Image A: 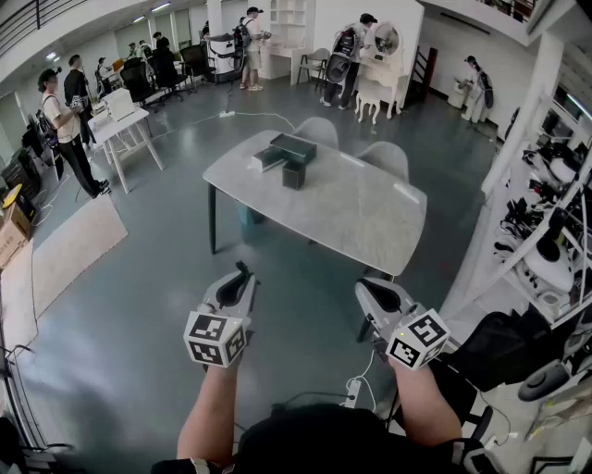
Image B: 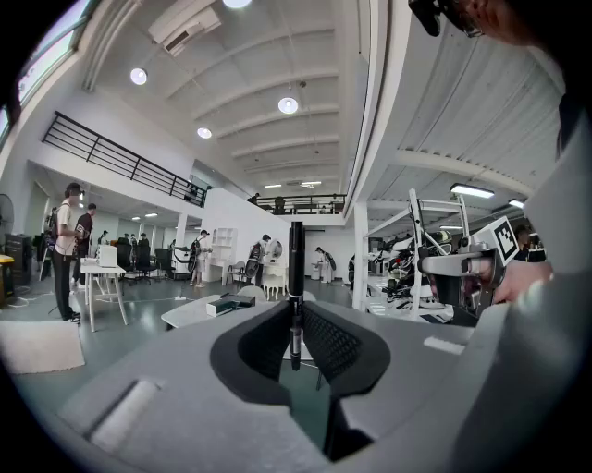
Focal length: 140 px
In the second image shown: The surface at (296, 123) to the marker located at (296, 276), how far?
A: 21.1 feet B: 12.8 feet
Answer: A: 21.1 feet
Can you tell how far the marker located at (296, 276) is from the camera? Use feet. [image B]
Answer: 0.3 feet
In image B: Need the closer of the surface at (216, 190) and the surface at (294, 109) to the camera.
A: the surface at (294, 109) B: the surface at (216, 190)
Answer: A: the surface at (294, 109)
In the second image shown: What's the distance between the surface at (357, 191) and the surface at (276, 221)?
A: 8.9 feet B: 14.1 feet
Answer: A: 8.9 feet
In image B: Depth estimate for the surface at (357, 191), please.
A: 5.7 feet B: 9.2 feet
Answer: B: 9.2 feet
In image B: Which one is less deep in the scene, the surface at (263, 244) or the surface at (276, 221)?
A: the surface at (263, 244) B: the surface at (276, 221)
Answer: A: the surface at (263, 244)
